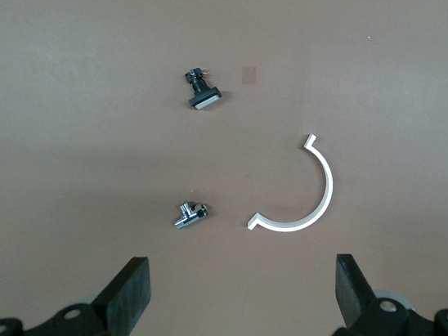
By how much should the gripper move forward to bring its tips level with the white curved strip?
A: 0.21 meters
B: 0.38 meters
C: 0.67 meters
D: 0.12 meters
B
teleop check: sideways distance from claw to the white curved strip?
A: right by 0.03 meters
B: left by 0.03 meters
A
